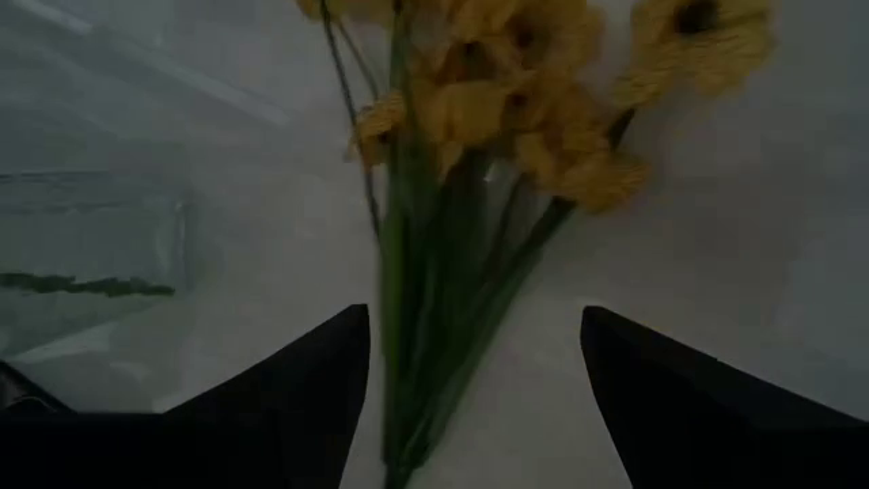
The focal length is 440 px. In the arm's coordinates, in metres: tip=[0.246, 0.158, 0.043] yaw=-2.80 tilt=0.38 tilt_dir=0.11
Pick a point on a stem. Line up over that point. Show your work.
Stem: at (372, 212)
Spot straight below the gripper: (513, 270)
Gap right in the image ≈ -0.057 m
Gap up in the image ≈ 0.014 m
Image right, in the arm's axes = (cos(yaw), sin(yaw)) = (cos(-2.80), sin(-2.80)) = (-0.942, -0.335)
Image up, in the arm's axes = (-sin(yaw), cos(yaw)) = (0.335, -0.942)
Move = gap right × image right + gap up × image up = -0.057 × (-0.942, -0.335) + 0.014 × (0.335, -0.942) = (0.058, 0.006) m
New position = tip + move = (0.246, 0.158) + (0.058, 0.006) = (0.304, 0.164) m
Distance to move = √(0.058² + 0.006²) = 0.058 m
Already lined up (within 0.02 m)? 0.058 ≥ 0.02, so no
